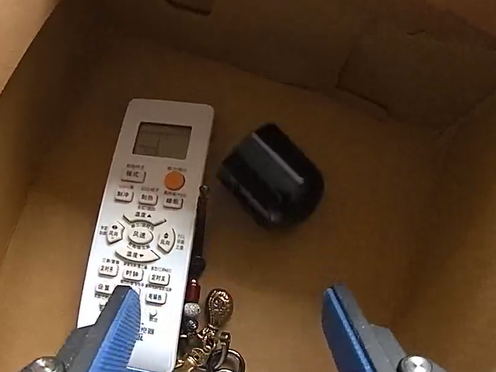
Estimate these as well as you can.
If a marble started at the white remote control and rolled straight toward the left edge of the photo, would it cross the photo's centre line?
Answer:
No
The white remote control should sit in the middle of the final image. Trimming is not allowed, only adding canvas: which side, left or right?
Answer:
Left
